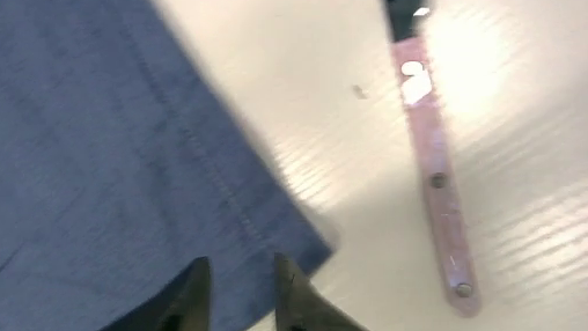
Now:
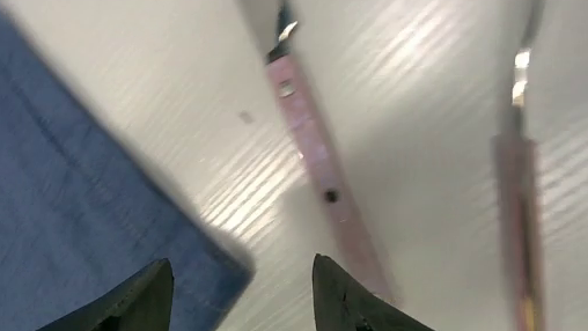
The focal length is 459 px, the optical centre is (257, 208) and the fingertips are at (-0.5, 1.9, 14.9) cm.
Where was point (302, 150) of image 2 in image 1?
[413, 132]
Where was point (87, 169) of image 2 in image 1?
[184, 122]
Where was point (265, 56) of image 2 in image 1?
[392, 33]
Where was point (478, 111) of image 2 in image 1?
out of view
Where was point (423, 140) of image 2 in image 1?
[541, 139]
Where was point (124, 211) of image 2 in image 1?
[216, 167]
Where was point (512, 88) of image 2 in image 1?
out of view
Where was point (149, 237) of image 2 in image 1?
[239, 197]
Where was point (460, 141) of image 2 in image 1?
[578, 146]
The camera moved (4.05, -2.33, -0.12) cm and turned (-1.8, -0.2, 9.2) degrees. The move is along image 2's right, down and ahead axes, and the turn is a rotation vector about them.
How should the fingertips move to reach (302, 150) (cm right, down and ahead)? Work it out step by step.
Same point in image 1: (413, 132)
Lens distortion: small
With the camera's turn undone = (413, 132) rotated by (1.8, 0.2, -9.2) degrees = (400, 93)
Shift in x = 400 - 302 = 98 px
Pixels from centre = 400 - 257 = 143 px
Depth = (focal length * move right - pixels from centre * move ahead) / shift = (459 * 4.05 - 143 * (-0.12)) / 98 = (1858.95 - (-17.16)) / 98 = 1876.11 / 98 = 19.1 cm
Right of the camera = (x - centre x) * depth / focal length = (302 - 257) * 19.1 / 459 = 1.9 cm
Down from the camera = (y - centre y) * depth / focal length = (150 - 208) * 19.1 / 459 = -2.4 cm
From the fingertips = (right, down, depth) - fingertips = (1.9, -2.4, 19.1) - (-0.5, 1.9, 14.9) = (2.4, -4.3, 4.2) cm
Between the fingers? no
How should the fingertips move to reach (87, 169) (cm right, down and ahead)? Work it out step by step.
Same point in image 1: (184, 122)
Lens distortion: small
With the camera's turn undone = (184, 122) rotated by (1.8, 0.2, -9.2) degrees = (171, 120)
Shift in x = 171 - 87 = 84 px
Pixels from centre = 171 - 257 = -86 px
Depth = (focal length * move right - pixels from centre * move ahead) / shift = (459 * 4.05 - (-86) * (-0.12)) / 84 = (1858.95 - 10.32) / 84 = 1848.63 / 84 = 22.0 cm
Right of the camera = (x - centre x) * depth / focal length = (87 - 257) * 22.0 / 459 = -8.1 cm
Down from the camera = (y - centre y) * depth / focal length = (169 - 208) * 22.0 / 459 = -1.9 cm
From the fingertips = (right, down, depth) - fingertips = (-8.1, -1.9, 22.0) - (-0.5, 1.9, 14.9) = (-7.6, -3.8, 7.1) cm
Between the fingers? no
